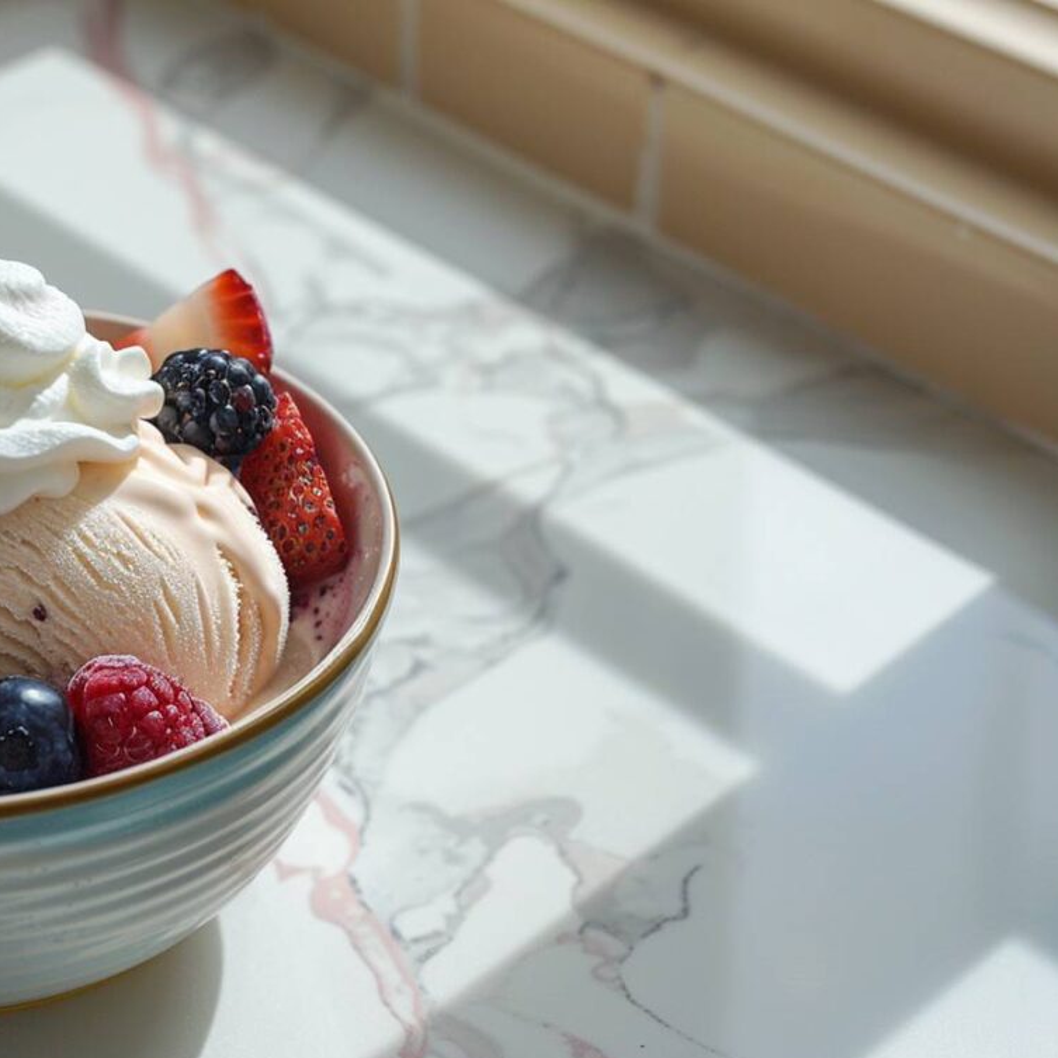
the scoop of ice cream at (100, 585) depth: 0.458 m
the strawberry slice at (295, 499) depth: 0.486 m
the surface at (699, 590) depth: 0.573 m
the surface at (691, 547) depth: 0.585 m
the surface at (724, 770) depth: 0.530 m
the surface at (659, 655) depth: 0.558 m
